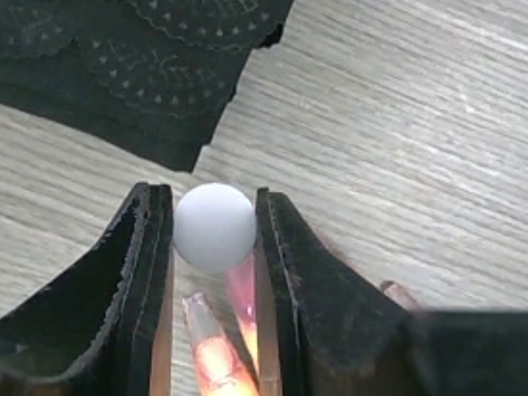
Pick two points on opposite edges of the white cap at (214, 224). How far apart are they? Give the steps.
Physical size ≈ 1.8 cm
Edges: (214, 183), (214, 272)
Apparent size = 272 − 183 = 89 px
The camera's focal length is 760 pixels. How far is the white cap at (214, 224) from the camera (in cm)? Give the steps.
Depth = focal length × physical size ÷ apparent size = 760 × 1.8 ÷ 89 = 15.4 cm
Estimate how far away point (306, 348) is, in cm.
7.4
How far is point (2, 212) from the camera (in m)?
0.19
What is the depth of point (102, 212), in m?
0.20
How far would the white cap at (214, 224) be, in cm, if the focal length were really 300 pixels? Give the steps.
Depth = focal length × physical size ÷ apparent size = 300 × 1.8 ÷ 89 = 6.1 cm
